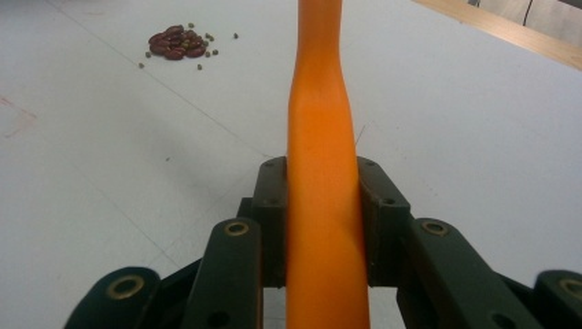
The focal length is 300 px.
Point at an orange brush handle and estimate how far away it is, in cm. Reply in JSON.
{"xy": [326, 258], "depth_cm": 7.9}
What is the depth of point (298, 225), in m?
0.084
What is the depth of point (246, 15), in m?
0.316
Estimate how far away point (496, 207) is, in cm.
21.3
